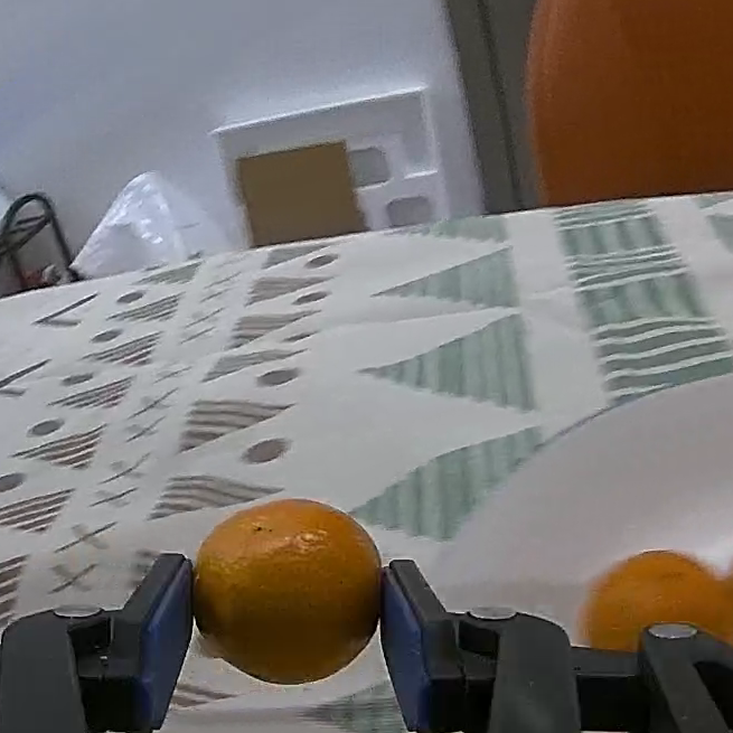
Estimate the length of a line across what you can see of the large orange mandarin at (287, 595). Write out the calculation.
True size ≈ 2.9 cm
Opposite edges: (287, 499), (287, 683)
Apparent size = 683 - 499 = 184 px
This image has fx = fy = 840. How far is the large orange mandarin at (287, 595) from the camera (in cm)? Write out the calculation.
Distance = focal length · true size / apparent size = 840 · 2.9 / 184 = 13.2 cm
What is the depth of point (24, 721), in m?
0.069
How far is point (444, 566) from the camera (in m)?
0.209
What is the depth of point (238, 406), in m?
0.362
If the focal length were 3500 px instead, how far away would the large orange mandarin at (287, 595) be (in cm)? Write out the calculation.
Distance = focal length · true size / apparent size = 3500 · 2.9 / 184 = 55.2 cm
